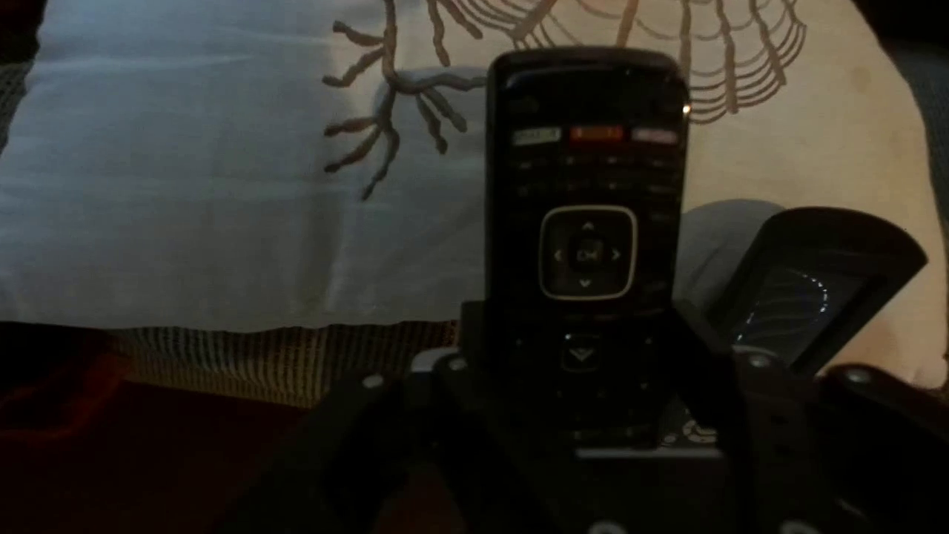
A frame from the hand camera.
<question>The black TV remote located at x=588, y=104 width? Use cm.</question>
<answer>5.1 centimeters</answer>
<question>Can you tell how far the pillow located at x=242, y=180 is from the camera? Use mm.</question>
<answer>186 millimeters</answer>
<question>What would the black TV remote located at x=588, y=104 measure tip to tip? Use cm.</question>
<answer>10.3 centimeters</answer>
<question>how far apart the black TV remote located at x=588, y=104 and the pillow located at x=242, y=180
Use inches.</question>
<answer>4.7 inches</answer>
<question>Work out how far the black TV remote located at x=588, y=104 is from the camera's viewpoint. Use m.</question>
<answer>0.133 meters</answer>
